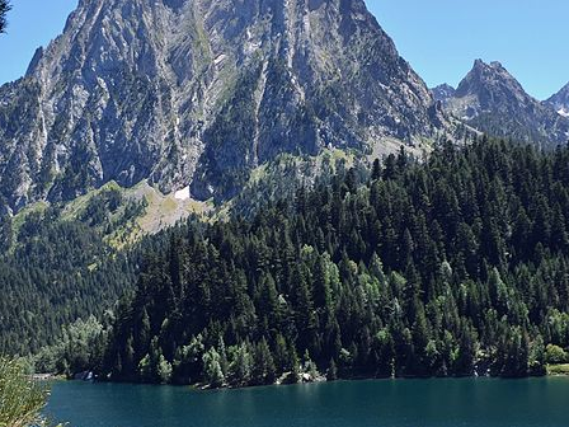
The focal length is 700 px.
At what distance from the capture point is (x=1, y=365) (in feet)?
66.0

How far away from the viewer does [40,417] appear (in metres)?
22.6

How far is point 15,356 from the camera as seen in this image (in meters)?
23.1

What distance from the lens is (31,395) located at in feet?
67.6

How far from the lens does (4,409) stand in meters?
18.9
